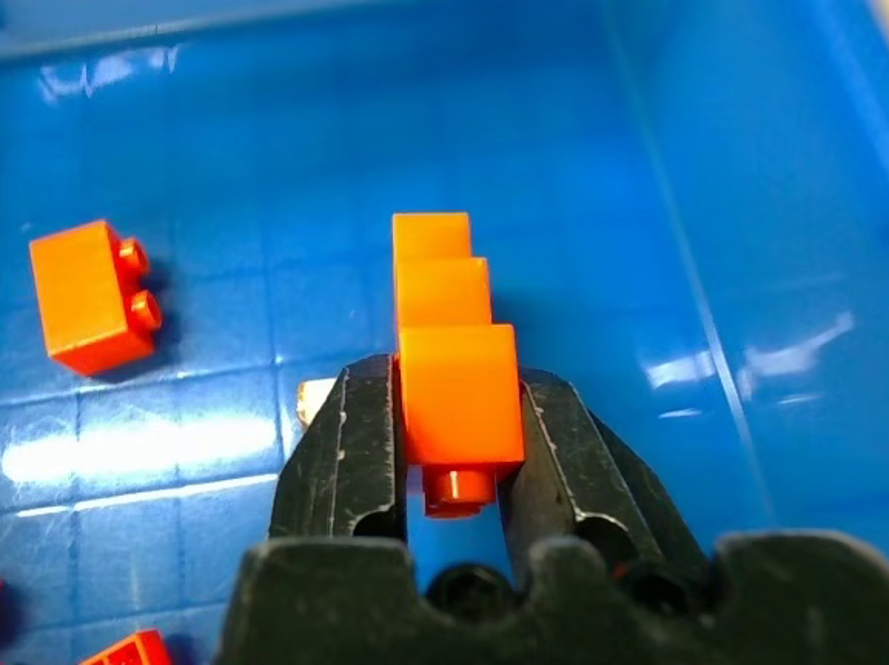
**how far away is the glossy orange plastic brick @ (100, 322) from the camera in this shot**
That's 136 millimeters.

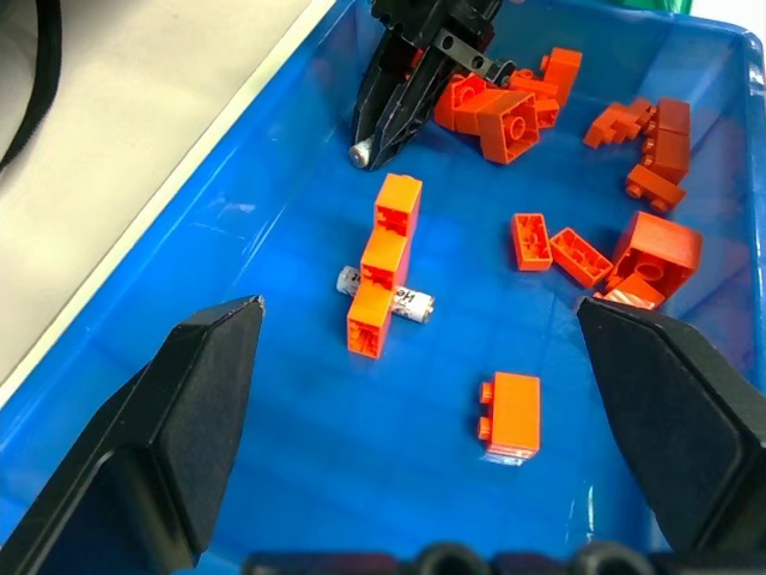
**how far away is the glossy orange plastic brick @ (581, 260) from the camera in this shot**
That's 230 millimeters.

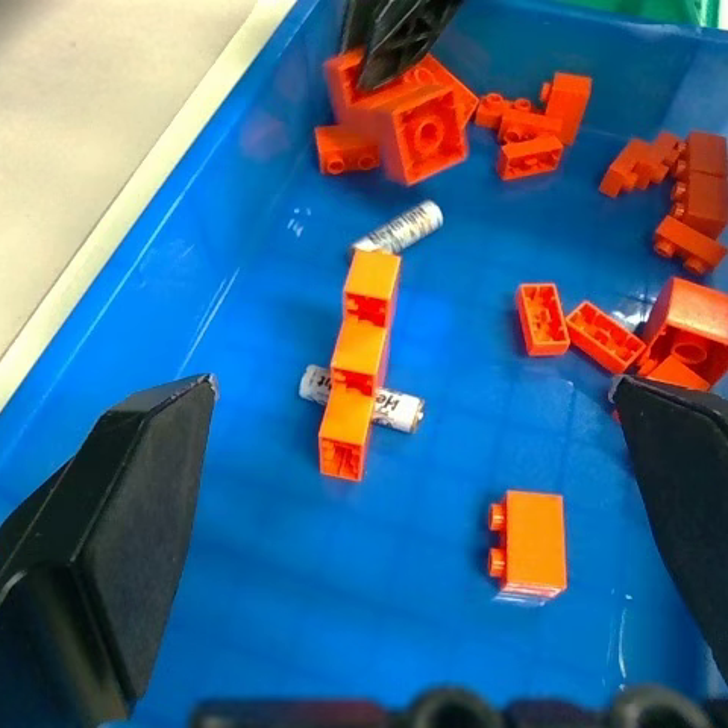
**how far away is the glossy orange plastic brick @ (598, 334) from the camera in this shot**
That's 235 millimeters.

